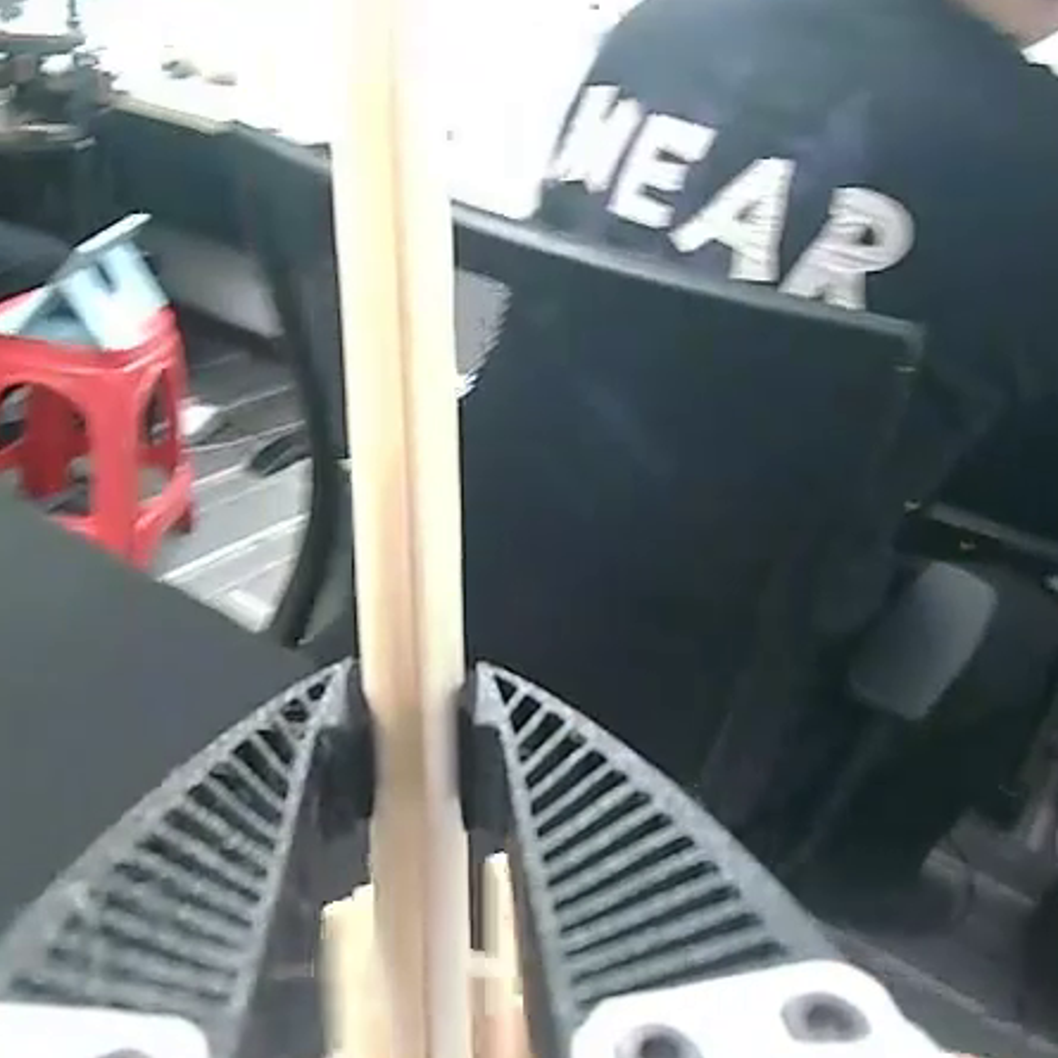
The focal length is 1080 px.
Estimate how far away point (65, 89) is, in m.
1.856
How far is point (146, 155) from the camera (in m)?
2.091
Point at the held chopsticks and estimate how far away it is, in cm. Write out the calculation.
Location: (398, 376)
Edges: (354, 521), (459, 519)
Apparent size = sqrt((459 - 354)**2 + (521 - 519)**2) = 105 px
Actual size ~ 1.2 cm
Depth = focal length * actual size / apparent size = 1080 * 1.2 / 105 = 12.3 cm
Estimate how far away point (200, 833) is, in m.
0.098
